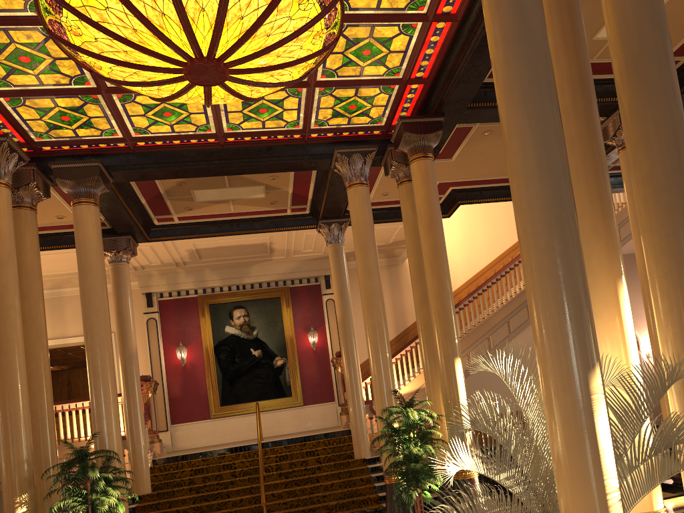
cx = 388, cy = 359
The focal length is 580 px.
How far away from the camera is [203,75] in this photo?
235 inches

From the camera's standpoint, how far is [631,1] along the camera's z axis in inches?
140

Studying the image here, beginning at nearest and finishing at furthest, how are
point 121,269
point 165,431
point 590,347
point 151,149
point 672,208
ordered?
point 590,347
point 672,208
point 151,149
point 121,269
point 165,431

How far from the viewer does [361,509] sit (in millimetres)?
10128

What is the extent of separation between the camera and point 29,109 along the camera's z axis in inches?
283

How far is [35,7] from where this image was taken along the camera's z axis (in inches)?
213

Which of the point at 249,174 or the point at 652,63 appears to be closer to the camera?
the point at 652,63

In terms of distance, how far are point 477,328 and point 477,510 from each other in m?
10.5

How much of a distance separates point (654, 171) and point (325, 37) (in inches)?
170

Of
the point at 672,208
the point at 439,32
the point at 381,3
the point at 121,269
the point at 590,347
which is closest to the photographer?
the point at 590,347

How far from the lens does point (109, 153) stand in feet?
27.7

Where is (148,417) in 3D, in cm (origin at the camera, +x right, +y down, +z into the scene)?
(-501, 122, 1221)

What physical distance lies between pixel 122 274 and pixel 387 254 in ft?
26.2

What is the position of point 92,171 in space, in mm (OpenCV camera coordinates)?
(-4148, -2627, 8087)

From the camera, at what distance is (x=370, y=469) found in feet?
37.3

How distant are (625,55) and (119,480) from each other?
7022 millimetres

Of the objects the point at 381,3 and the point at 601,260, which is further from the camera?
the point at 381,3

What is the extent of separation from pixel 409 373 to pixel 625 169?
8751 millimetres

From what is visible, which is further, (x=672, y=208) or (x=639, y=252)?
(x=639, y=252)

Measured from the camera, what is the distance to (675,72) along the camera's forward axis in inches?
140

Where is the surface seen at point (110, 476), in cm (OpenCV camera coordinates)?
(-333, 141, 701)

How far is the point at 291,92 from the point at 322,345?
9.62m

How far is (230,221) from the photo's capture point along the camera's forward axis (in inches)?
472
